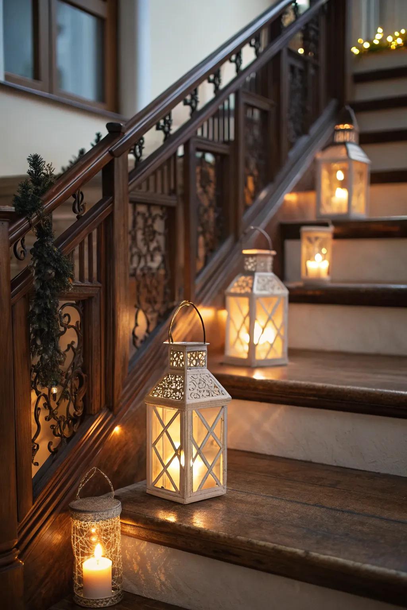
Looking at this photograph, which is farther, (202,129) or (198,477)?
(202,129)

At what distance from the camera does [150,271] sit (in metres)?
1.99

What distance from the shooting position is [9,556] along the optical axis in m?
1.40

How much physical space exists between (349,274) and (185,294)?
93 centimetres

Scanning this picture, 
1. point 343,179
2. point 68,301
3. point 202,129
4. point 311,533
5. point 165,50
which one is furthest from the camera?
point 165,50

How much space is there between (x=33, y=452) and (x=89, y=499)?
0.57 ft

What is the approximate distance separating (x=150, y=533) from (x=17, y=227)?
76 cm

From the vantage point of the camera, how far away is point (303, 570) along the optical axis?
4.28 feet

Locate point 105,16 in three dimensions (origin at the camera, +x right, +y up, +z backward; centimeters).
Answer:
(-56, 166, -375)

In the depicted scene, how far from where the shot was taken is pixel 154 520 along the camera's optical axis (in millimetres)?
1507

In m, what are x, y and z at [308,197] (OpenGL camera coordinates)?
(0.48, 0.49, -3.00)

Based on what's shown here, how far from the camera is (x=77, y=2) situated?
3.58m

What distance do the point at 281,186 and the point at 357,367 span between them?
40.2 inches

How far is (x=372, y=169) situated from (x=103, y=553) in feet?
7.48

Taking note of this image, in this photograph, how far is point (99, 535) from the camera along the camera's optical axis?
150 centimetres

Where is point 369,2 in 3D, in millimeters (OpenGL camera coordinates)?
(1167, 2132, -4602)

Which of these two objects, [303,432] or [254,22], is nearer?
[303,432]

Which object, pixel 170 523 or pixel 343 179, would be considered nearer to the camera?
pixel 170 523

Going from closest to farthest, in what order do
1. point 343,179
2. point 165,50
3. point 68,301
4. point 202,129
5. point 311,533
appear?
point 311,533 → point 68,301 → point 202,129 → point 343,179 → point 165,50

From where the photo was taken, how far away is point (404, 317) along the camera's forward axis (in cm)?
228

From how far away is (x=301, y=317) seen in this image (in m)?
2.47

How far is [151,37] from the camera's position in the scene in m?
4.03

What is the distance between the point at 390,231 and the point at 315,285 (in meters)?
0.40
